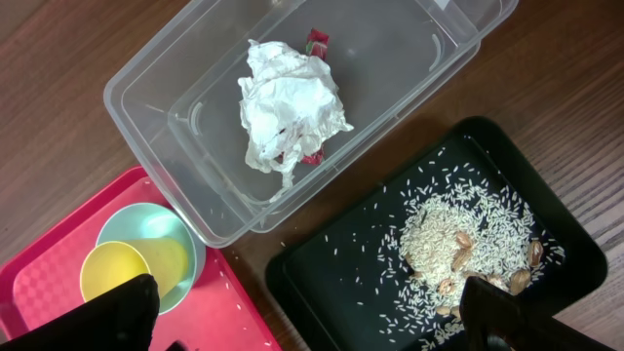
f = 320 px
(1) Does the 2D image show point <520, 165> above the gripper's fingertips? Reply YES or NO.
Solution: YES
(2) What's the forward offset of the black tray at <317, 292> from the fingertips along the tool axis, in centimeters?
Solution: about 19.2 cm
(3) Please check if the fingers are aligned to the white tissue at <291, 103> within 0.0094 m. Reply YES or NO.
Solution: NO
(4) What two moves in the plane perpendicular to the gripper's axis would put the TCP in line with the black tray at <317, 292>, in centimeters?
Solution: right by 0.8 cm; down by 19.2 cm
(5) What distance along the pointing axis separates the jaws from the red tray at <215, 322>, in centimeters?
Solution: about 18.8 cm
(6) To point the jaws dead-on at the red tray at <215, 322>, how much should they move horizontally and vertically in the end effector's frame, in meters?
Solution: left by 0.109 m; down by 0.236 m
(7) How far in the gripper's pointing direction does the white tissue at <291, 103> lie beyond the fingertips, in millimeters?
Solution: about 241 mm
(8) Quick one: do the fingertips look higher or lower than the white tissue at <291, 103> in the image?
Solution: lower
